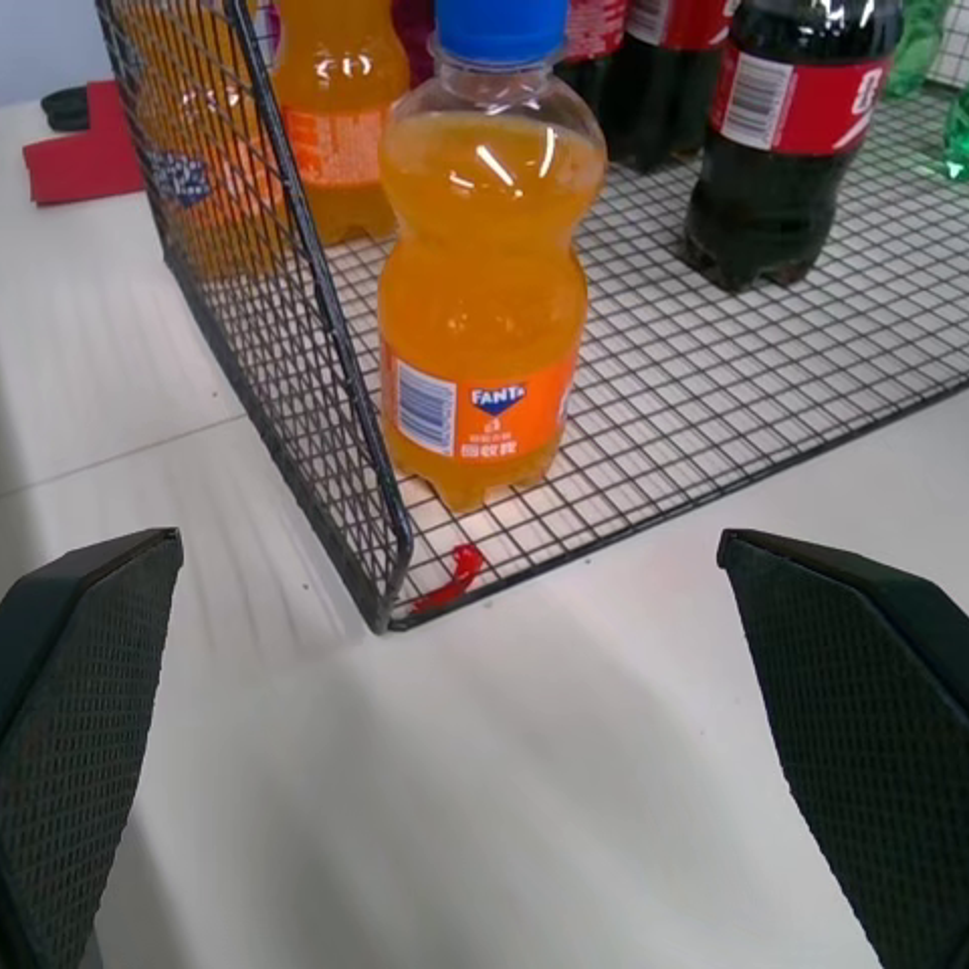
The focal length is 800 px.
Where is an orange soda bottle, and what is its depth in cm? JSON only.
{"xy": [491, 150], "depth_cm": 19.7}
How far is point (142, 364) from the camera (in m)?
0.36
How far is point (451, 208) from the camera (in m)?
0.20
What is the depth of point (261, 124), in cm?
17.6
